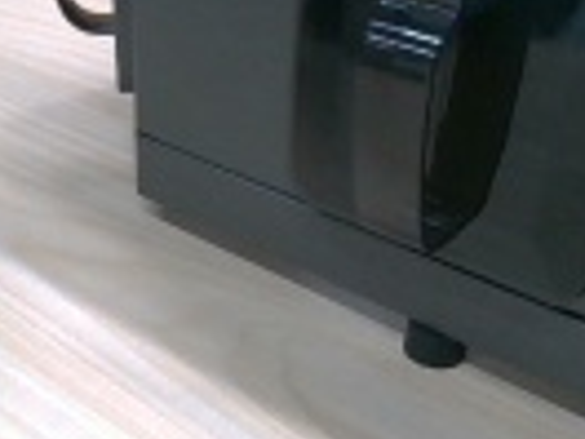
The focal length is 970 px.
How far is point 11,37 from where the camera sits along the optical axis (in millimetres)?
413

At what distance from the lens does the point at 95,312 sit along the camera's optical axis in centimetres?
24.7

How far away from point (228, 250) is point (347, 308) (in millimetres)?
41

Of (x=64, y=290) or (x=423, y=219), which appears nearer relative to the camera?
(x=423, y=219)

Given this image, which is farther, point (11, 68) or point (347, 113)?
point (11, 68)

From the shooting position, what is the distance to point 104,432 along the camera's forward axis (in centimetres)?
21.0

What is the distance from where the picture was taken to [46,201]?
29.4 cm

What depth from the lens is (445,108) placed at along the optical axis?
182 mm

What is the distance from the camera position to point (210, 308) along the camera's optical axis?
251 mm

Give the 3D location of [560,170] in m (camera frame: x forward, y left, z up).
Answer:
(0.193, -0.054, 0.010)

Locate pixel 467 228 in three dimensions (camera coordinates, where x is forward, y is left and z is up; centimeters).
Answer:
(21.1, -3.9, -0.2)

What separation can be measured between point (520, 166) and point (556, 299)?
0.101ft

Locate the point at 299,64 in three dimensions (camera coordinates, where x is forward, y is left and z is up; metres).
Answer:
(0.218, -0.002, 0.035)

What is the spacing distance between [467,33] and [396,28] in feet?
0.043

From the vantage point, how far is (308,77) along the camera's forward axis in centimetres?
21.7

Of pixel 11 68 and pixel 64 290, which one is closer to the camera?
pixel 64 290

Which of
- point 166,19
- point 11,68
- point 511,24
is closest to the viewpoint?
point 511,24

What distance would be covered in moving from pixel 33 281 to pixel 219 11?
0.087m

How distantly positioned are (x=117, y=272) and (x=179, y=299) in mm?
21

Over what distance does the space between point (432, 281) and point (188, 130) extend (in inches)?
3.09

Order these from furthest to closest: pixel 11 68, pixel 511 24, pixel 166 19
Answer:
pixel 11 68 > pixel 166 19 > pixel 511 24

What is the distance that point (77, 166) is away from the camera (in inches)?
12.36

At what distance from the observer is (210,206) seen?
268 mm
